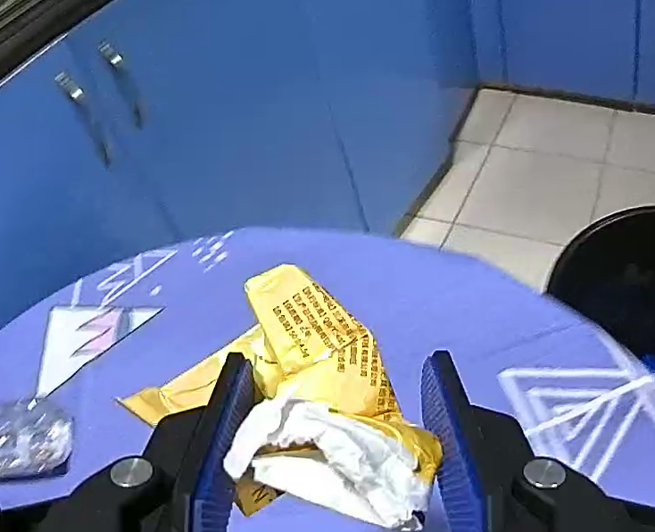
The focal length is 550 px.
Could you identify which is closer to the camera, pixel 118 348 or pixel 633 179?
pixel 118 348

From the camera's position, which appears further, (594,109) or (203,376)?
(594,109)

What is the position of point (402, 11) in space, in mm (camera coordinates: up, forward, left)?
(501, 998, -146)

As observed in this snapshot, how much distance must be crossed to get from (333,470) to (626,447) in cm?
21.0

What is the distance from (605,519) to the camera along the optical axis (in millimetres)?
66

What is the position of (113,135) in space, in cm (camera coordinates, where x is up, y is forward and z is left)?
(13.6, 54.1, 22.7)

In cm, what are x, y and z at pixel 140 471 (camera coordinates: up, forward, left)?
(-3.2, 7.7, 2.9)

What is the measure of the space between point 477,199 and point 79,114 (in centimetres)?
94.9

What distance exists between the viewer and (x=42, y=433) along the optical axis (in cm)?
31.4

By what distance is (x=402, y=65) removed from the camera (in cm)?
105.0

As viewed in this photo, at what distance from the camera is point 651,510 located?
0.07 m

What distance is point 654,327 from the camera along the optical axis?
504 millimetres

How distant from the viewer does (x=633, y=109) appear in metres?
1.32

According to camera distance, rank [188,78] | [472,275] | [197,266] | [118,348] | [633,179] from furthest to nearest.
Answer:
[633,179]
[188,78]
[197,266]
[118,348]
[472,275]

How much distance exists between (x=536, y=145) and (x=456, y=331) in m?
1.17

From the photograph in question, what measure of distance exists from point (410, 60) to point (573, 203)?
48.6 cm

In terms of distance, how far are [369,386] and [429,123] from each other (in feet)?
3.86

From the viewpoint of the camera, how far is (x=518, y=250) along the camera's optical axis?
43.43 inches

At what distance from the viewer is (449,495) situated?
0.294ft

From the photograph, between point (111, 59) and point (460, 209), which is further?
point (460, 209)

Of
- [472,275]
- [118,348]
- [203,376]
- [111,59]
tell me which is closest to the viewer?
[203,376]

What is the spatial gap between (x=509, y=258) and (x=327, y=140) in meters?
0.47

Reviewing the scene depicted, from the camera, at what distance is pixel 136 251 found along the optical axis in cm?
60.6
